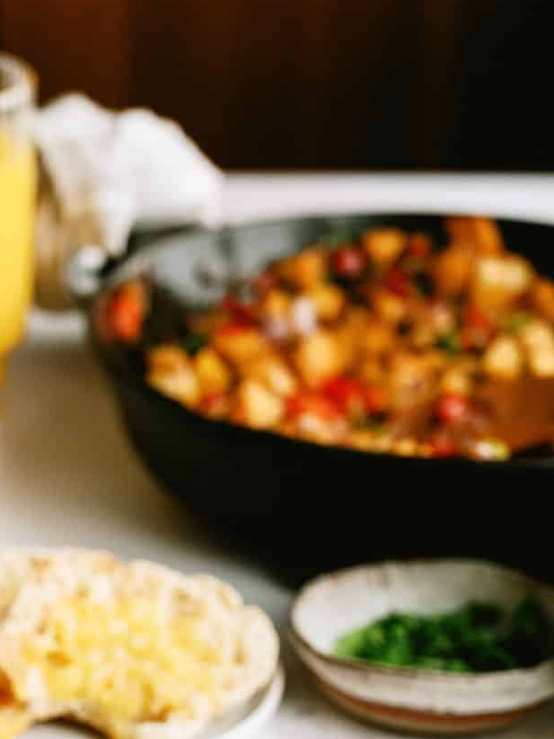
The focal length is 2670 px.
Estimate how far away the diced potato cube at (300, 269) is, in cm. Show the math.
Edge pixels: (275, 278), (328, 254)
Physical size ≈ 2.5 cm
Size in the image = √((328 − 275)² + (278 − 254)²) = 58 px
Distance from the camera = focal length × physical size / size in the image = 2670 × 2.5 / 58 = 115.1 cm
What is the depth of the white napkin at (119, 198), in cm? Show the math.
Edge pixels: (68, 94), (68, 305)
Physical size ≈ 9.5 cm
Size in the image = 305 − 94 = 211 px
Distance from the camera = focal length × physical size / size in the image = 2670 × 9.5 / 211 = 120.2 cm
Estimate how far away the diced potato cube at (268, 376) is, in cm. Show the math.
Edge pixels: (250, 364), (297, 386)
Physical size ≈ 2.1 cm
Size in the image = √((297 − 250)² + (386 − 364)²) = 52 px
Distance from the camera = focal length × physical size / size in the image = 2670 × 2.1 / 52 = 107.8 cm
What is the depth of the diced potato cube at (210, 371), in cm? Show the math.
Edge pixels: (204, 347), (219, 395)
Physical size ≈ 2.0 cm
Size in the image = √((219 − 204)² + (395 − 347)²) = 50 px
Distance from the camera = focal length × physical size / size in the image = 2670 × 2.0 / 50 = 106.8 cm
